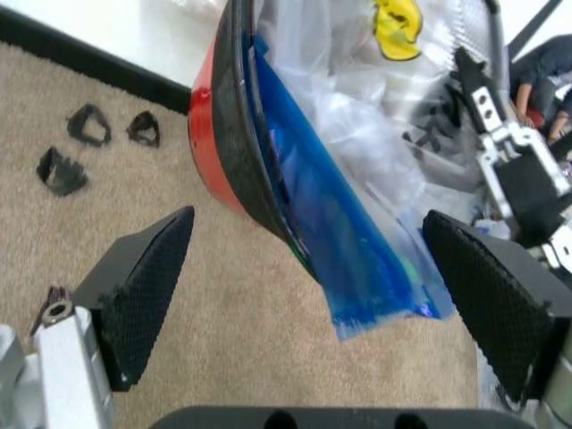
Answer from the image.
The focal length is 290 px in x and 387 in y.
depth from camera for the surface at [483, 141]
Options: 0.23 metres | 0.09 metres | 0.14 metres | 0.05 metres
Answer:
0.23 metres
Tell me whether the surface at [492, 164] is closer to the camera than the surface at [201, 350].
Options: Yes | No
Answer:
Yes
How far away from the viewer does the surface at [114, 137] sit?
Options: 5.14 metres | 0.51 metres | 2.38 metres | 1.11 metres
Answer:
0.51 metres
